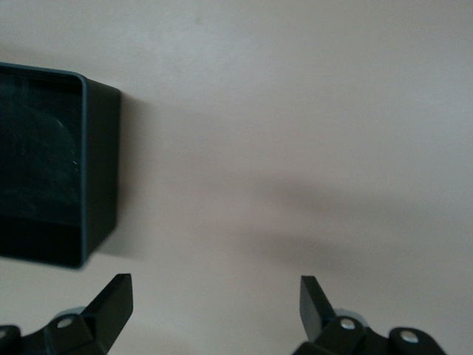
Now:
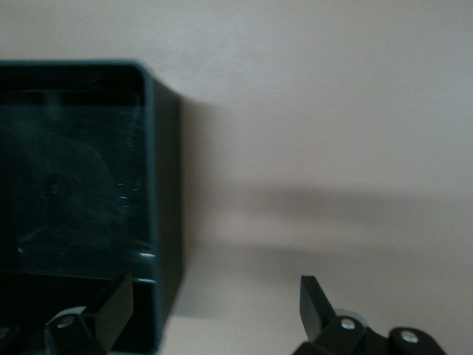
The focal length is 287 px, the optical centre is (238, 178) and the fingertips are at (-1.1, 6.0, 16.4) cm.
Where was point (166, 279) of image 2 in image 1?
[92, 223]
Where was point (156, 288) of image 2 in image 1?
[83, 231]
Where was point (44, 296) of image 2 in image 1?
[8, 229]
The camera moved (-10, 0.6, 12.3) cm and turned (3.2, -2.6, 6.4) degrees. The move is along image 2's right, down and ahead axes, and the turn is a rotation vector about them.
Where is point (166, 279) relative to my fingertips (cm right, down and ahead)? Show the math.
Match in image 1: (92, 223)
Lens distortion: small
With the camera's turn undone = (92, 223) rotated by (-3.2, 2.6, -6.4) degrees = (113, 254)
Parallax in x = 113 - 166 = -53 px
Pixels from centre = 113 - 238 = -125 px
Depth = (focal length × move right - pixels from centre × move ahead) / parallax = (287 × (-10) - (-125) × 12.3) / (-53) = (-2870 - (-1537.5)) / (-53) = -1332.5 / (-53) = 25.1 cm
Right of the camera = (x - centre x) × depth / focal length = (166 - 238) × 25.1 / 287 = -6.3 cm
Down from the camera = (y - centre y) × depth / focal length = (279 - 178) × 25.1 / 287 = 8.8 cm
Offset = (right, down, depth) - fingertips = (-6.3, 8.8, 25.1) - (-1.1, 6.0, 16.4) = (-5.2, 2.8, 8.7) cm
Would closing now pinch that exact spot? no
